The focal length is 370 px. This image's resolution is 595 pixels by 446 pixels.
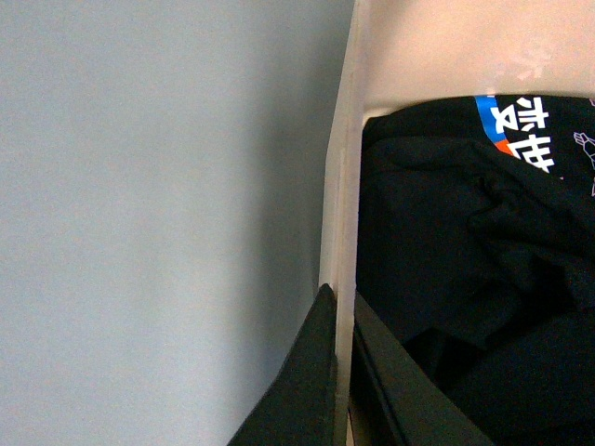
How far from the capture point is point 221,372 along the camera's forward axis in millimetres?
293

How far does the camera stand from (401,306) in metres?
0.23

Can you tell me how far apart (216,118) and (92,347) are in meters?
0.21

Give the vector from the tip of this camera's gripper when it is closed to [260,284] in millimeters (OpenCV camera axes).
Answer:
(-39, 26, 189)

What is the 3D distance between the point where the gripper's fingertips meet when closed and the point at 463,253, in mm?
167

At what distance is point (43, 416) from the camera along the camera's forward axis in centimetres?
28.8

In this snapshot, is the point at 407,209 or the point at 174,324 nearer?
the point at 407,209

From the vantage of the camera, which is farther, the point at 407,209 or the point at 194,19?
the point at 194,19

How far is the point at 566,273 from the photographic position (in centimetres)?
22.2

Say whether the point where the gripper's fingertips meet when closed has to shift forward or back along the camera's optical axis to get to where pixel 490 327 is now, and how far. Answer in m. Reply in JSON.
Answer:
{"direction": "forward", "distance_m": 0.126}

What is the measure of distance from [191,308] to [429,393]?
0.26m

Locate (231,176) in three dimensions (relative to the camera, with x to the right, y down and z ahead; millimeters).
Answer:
(-51, -41, 291)

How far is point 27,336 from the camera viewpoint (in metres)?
0.29

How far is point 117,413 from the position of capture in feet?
0.96

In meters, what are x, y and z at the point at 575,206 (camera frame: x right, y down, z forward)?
(0.175, -0.014, 0.232)

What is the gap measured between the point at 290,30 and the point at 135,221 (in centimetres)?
19.4

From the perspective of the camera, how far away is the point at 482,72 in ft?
0.76

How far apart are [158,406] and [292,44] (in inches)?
12.04

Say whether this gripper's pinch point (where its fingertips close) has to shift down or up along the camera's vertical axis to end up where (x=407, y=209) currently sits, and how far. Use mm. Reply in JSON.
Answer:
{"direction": "up", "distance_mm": 31}

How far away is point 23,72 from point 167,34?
0.389 ft

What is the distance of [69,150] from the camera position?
0.29 meters

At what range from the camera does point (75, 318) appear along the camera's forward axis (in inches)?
11.57

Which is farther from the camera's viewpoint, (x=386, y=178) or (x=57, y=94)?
(x=57, y=94)

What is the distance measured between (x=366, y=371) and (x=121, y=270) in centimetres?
27.1

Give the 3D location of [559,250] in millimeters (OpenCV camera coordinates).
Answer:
(166, 14, 233)
